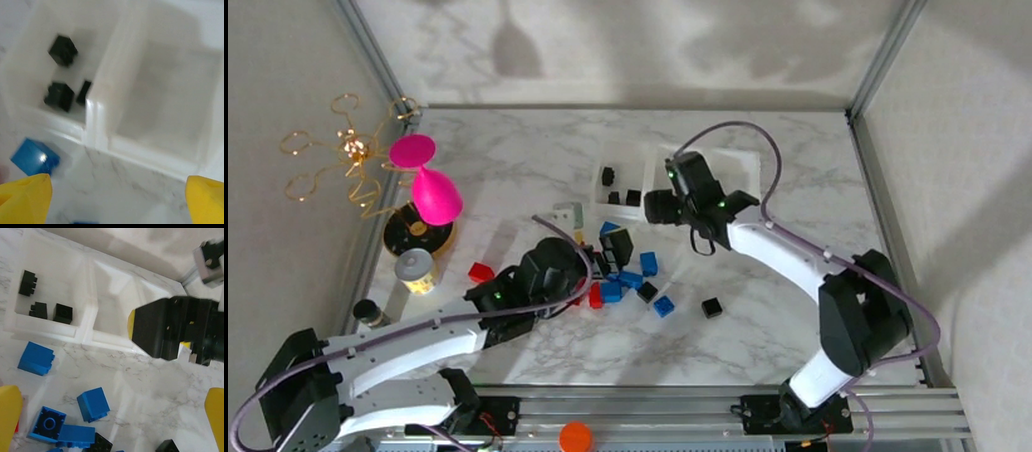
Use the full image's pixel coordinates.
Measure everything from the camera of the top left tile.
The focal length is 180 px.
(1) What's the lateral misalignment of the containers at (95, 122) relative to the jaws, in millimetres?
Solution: Left 23 millimeters.
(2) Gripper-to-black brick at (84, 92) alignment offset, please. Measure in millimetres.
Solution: Left 44 millimeters and up 0 millimeters.
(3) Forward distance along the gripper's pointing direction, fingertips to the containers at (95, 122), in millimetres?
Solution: About 90 millimeters.
